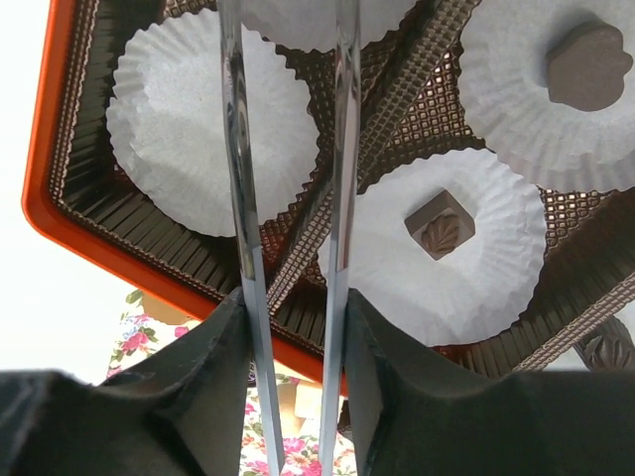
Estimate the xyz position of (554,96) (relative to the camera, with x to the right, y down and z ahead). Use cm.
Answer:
(8.1, -4.9, 15.0)

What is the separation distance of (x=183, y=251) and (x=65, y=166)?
59mm

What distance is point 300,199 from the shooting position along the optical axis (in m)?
0.185

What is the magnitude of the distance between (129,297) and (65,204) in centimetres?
8.0

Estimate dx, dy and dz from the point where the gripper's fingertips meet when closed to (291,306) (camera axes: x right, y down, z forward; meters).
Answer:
(-0.006, 0.013, 0.048)

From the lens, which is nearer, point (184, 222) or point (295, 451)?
point (184, 222)

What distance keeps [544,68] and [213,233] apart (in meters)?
0.149

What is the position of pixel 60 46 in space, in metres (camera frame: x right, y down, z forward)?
(-0.084, -0.063, 0.136)

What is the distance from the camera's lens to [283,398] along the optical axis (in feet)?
0.853

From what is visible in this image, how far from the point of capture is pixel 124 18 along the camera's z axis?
0.148m

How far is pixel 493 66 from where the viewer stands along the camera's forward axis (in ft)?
0.504

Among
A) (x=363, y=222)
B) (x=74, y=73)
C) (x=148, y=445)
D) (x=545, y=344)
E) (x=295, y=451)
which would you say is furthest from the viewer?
(x=295, y=451)

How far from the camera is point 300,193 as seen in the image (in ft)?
0.599

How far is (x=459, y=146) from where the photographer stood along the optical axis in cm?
17.4

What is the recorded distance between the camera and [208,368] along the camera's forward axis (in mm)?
77

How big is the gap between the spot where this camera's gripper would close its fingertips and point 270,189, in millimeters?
60

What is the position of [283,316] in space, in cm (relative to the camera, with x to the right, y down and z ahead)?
(-1.6, 3.5, 19.1)

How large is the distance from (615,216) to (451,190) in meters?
0.060

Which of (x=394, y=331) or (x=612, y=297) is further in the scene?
(x=612, y=297)

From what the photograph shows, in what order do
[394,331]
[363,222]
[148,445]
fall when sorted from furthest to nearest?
[363,222]
[394,331]
[148,445]

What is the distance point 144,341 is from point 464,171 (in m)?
0.223

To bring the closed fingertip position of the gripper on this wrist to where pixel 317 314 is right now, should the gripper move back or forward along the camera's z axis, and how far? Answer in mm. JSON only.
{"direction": "forward", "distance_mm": 55}

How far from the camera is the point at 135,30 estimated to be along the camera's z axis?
155mm

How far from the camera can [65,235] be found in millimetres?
174

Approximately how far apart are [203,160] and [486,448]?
0.182 meters

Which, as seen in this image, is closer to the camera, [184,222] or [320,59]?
[320,59]

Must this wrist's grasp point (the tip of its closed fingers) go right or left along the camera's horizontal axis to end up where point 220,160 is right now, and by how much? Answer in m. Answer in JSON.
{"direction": "left", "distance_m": 0.038}
